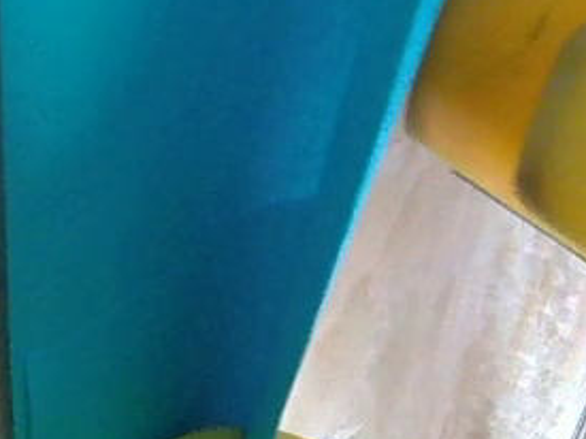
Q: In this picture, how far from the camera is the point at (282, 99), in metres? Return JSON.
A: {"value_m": 0.070}
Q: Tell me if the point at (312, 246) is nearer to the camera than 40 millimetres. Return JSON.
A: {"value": false}
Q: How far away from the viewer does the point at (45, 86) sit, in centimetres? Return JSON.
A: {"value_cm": 6.0}
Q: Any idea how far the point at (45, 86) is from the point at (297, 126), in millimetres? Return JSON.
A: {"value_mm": 22}
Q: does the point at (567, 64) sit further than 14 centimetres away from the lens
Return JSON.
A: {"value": false}
